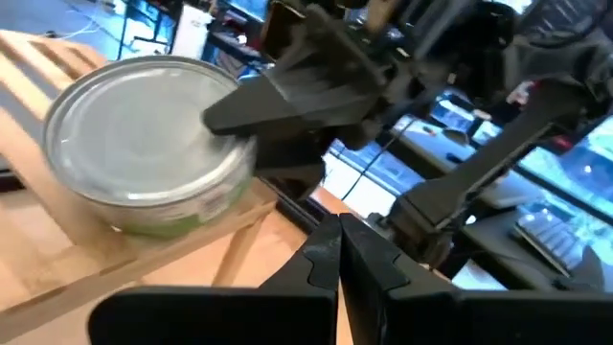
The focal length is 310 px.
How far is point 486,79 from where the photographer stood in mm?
246

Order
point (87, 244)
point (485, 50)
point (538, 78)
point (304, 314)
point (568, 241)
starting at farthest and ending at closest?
point (568, 241) > point (538, 78) > point (485, 50) > point (87, 244) > point (304, 314)

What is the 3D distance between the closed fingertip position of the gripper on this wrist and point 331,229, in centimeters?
1.8

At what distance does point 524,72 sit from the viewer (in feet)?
0.870

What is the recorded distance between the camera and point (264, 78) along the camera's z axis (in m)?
0.150

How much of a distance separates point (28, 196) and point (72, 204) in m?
0.278

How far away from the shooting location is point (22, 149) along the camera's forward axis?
15.5 centimetres

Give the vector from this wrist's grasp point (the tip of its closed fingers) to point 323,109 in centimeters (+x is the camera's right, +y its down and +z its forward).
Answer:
(-0.3, -5.1, 3.9)

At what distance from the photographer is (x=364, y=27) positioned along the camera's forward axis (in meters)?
0.163

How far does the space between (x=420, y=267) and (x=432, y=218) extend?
0.338 m

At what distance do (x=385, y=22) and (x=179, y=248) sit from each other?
0.154m

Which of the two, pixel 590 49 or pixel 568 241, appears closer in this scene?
pixel 590 49

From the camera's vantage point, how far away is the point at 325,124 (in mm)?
156

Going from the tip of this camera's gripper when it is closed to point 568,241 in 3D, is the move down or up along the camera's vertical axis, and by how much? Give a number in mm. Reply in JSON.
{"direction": "down", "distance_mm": 125}

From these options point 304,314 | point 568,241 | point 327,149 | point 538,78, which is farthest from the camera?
point 568,241

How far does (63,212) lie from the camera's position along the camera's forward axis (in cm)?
13.5

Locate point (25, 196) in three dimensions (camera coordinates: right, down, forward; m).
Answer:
(-0.309, 0.023, 0.334)

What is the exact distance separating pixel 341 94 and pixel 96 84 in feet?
0.379

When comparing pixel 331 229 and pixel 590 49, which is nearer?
pixel 331 229

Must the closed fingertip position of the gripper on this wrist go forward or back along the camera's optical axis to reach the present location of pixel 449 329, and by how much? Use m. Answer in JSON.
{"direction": "back", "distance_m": 0.072}

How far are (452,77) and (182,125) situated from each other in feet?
0.669

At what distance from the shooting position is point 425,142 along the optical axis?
653mm

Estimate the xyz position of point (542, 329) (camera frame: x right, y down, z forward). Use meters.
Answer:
(0.027, 0.018, 0.035)

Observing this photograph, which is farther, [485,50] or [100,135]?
[485,50]

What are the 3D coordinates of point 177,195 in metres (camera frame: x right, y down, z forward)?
(-0.053, 0.008, 0.125)

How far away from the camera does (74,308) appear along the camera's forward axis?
0.116m

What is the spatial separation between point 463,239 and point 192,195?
558mm
